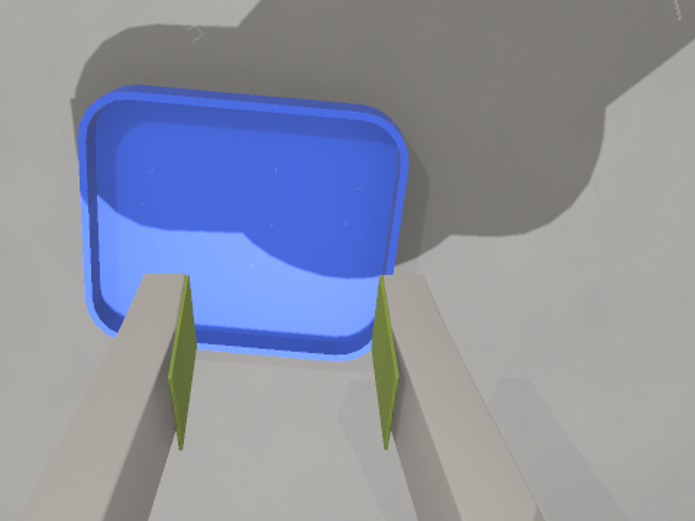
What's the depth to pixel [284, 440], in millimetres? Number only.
244
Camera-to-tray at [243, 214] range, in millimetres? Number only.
207
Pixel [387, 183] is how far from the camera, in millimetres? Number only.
205
